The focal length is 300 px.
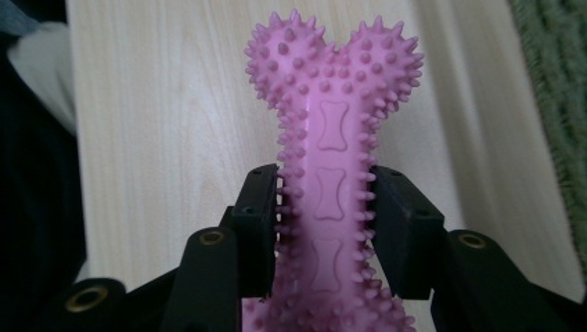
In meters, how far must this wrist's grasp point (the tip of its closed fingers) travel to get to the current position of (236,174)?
0.055

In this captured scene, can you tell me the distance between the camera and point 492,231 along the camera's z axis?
13.7cm

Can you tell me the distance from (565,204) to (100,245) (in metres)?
0.223

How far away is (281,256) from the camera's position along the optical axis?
82 mm

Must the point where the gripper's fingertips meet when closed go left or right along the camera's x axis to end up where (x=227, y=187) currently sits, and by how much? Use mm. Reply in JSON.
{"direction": "left", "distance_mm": 42}

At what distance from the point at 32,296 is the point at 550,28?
0.347 meters

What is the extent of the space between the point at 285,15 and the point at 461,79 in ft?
0.313

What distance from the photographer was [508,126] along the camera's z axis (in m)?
0.142

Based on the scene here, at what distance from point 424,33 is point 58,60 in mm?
286

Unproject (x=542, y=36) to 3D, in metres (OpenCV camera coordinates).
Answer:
(0.109, -0.057, 0.131)

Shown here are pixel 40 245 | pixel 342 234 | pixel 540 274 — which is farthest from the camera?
pixel 40 245

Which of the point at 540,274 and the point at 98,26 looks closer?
the point at 540,274

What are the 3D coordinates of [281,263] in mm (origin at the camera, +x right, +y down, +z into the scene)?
(-3, 27, 82)

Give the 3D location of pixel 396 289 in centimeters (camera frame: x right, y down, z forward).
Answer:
(2.6, 3.1, 7.6)

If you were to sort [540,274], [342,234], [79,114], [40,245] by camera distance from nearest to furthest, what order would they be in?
[342,234], [540,274], [79,114], [40,245]

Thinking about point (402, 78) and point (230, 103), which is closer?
point (402, 78)

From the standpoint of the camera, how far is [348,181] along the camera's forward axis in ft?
0.260

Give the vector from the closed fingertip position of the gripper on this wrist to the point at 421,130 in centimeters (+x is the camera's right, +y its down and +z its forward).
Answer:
(5.4, -2.4, 3.4)

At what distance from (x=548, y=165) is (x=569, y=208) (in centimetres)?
2.0

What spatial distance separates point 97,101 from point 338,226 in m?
0.157

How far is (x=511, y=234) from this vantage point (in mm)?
136

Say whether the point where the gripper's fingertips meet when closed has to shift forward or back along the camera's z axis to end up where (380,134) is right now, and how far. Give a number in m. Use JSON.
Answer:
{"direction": "forward", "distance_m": 0.036}

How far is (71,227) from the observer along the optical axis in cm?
23.6

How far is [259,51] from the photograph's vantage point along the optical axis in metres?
0.087

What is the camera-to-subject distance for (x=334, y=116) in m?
0.081

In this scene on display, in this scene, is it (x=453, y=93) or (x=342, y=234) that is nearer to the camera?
(x=342, y=234)

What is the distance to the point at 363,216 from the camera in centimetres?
7.8
